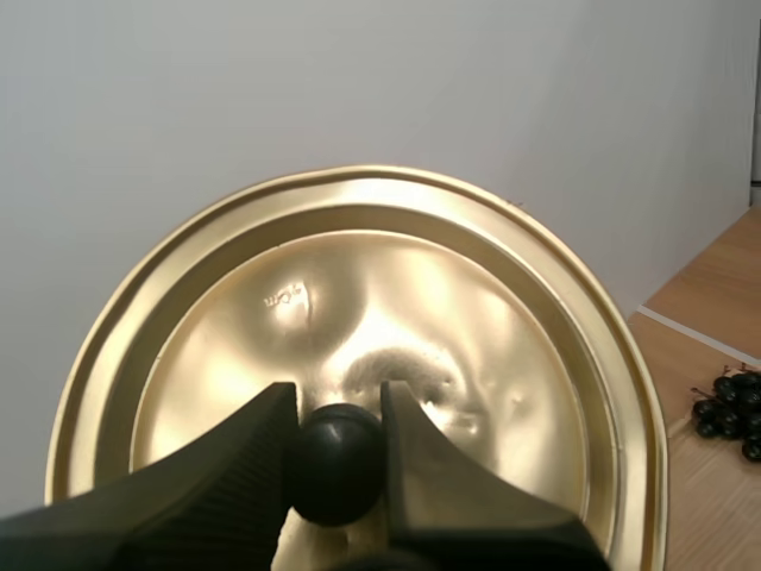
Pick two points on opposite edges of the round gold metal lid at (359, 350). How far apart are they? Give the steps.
Real size ~ 15.6 cm
Edge pixels: (99, 319), (651, 385)
Size in pixels = sqrt((651 - 99)**2 + (385 - 319)**2) = 556 px
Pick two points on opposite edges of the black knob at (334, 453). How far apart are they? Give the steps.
Real size ~ 2.8 cm
Edge pixels: (334, 405), (334, 525)
Size in pixels = 525 - 405 = 120 px
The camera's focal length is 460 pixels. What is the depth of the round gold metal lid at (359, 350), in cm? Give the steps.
Distance from the camera = focal length * real size / size in pixels = 460 * 15.6 / 556 = 12.9 cm
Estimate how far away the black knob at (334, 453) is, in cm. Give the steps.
Distance from the camera = focal length * real size / size in pixels = 460 * 2.8 / 120 = 10.7 cm
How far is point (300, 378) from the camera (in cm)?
13.5
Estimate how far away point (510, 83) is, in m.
0.401
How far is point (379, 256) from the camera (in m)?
0.144
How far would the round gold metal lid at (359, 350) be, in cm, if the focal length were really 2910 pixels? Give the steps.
Distance from the camera = focal length * real size / size in pixels = 2910 * 15.6 / 556 = 81.6 cm
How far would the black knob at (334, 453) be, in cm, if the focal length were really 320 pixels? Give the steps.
Distance from the camera = focal length * real size / size in pixels = 320 * 2.8 / 120 = 7.5 cm
